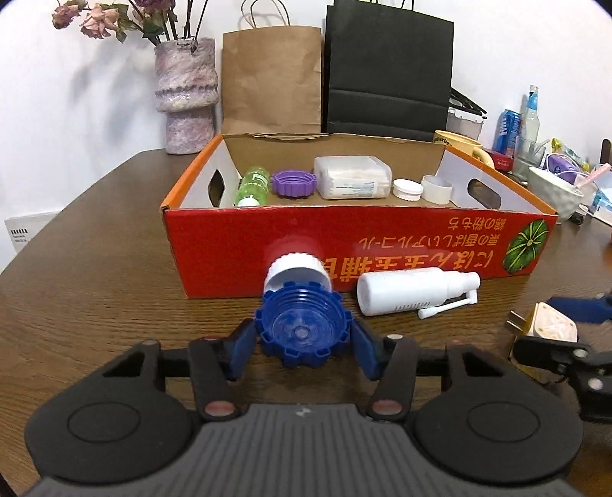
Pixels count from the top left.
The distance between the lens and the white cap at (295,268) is 6.5 in.
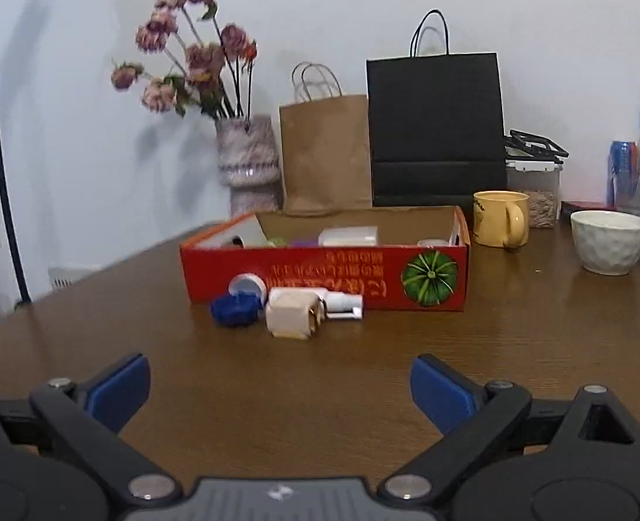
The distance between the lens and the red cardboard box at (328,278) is 18.2 in.
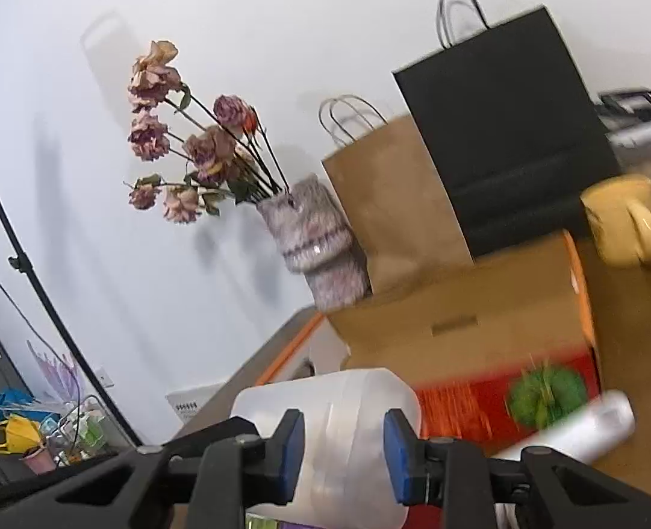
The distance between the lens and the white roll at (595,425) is 9.2 in.
